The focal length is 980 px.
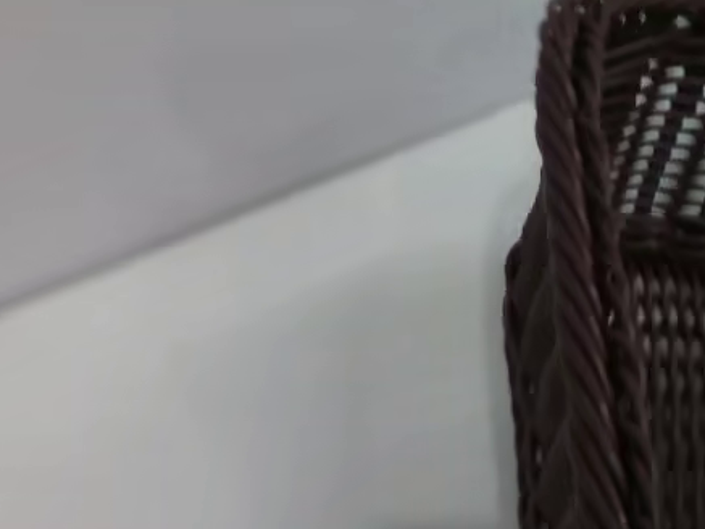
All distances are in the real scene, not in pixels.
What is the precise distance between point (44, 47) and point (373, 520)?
0.225 m

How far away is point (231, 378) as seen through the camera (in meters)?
0.438

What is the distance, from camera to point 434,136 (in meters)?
0.504

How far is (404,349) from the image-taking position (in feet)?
1.409

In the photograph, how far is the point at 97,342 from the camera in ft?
1.522

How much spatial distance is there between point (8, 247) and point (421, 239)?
191mm

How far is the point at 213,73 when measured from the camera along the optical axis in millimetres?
431

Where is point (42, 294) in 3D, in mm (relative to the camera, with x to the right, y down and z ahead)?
(-151, 15, 488)

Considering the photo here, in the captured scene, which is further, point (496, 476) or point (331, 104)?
point (331, 104)

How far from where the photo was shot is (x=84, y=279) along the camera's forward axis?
1.601 feet

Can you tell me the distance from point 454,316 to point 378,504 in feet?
0.302

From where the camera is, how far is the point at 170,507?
0.406 m

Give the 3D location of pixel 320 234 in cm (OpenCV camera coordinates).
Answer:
(-1.6, -1.5, 47.8)

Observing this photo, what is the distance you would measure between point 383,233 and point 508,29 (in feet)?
0.376

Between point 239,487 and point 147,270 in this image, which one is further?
point 147,270

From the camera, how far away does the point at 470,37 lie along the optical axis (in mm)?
470

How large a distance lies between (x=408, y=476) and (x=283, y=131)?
17.7 cm

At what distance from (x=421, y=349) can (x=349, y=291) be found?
0.158 ft

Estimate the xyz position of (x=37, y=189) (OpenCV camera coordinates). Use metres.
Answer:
(-0.139, -0.033, 0.443)

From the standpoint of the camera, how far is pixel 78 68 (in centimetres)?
40.5
